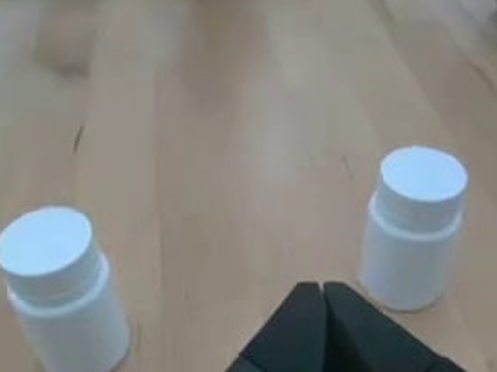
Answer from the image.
<question>Within the frame, could more equal-width items be lined up side by side to the right of the white bottle cap at column 47, row 255 than to its left?</question>
<answer>Yes.</answer>
<question>If the robot grabbed at the view's centre and missed the white bottle cap at column 47, row 255, on which side of the white bottle cap at column 47, row 255 did that attempt land, left or right?</question>
<answer>Right.</answer>
